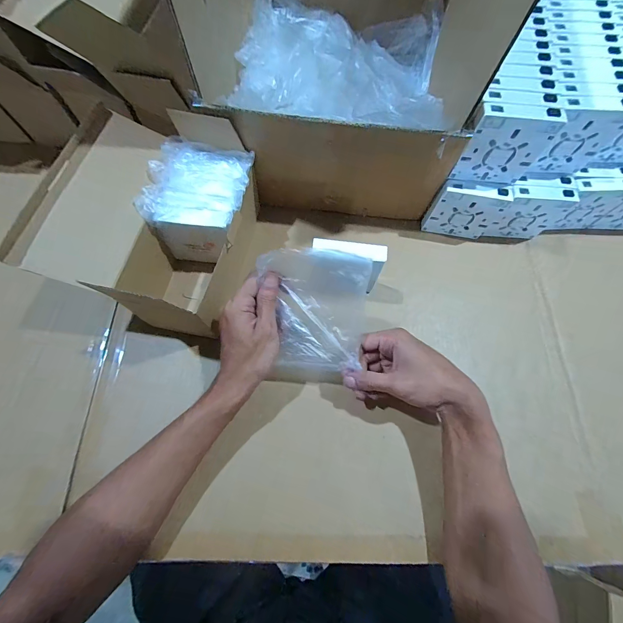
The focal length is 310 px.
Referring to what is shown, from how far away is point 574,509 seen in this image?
0.343 metres

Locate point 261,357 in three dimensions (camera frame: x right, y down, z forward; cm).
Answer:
(-5.1, 4.7, 31.3)

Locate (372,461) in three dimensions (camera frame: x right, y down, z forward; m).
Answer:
(0.071, 0.175, 0.357)

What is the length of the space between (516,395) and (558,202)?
0.850 ft

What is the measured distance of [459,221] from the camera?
1.439 feet

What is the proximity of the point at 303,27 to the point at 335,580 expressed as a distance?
0.767 m

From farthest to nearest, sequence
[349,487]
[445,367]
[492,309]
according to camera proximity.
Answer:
1. [492,309]
2. [349,487]
3. [445,367]

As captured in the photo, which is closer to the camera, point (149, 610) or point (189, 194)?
point (189, 194)

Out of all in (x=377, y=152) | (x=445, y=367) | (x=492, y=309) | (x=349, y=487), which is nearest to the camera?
(x=445, y=367)

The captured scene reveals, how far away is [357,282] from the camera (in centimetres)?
31.2

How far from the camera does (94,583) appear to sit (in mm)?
265

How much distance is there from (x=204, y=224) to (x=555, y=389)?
478 mm

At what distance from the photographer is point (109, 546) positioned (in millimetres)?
273

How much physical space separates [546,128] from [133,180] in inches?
19.56

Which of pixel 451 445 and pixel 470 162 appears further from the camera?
pixel 470 162

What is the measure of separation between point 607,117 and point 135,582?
820mm

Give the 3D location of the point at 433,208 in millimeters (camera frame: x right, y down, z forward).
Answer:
(171, -143, 426)

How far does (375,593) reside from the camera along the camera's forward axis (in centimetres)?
39.8

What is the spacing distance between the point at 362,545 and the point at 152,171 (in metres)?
0.468

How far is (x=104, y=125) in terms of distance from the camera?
348 mm

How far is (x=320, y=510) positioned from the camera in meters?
0.340

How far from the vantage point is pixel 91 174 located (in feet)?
1.127

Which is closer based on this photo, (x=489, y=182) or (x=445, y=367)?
(x=445, y=367)
